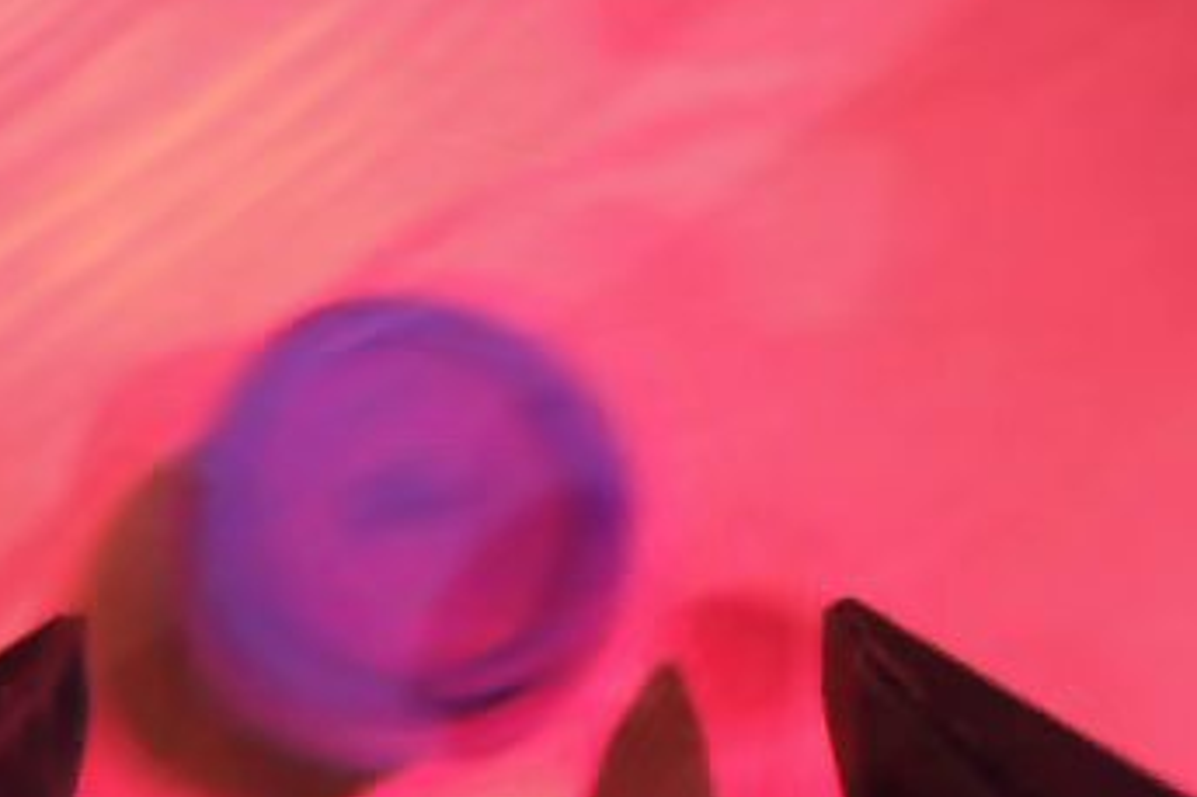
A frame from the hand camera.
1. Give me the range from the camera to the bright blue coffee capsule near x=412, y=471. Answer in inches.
4.5
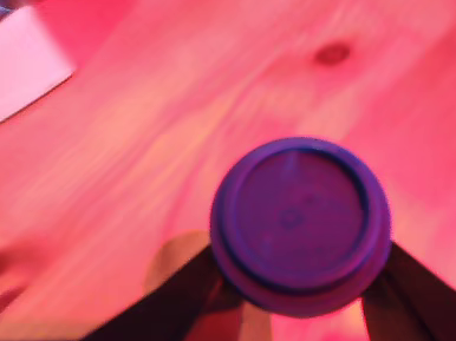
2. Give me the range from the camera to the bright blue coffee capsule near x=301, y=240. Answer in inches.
3.6
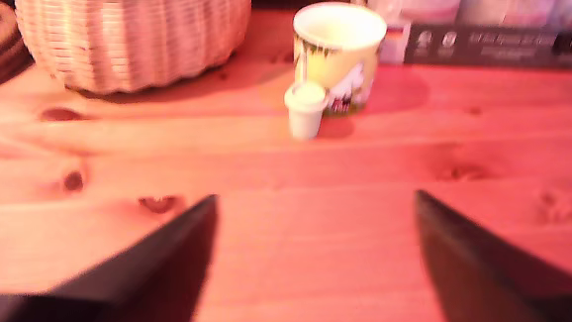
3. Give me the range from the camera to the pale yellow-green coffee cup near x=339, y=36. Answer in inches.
17.2
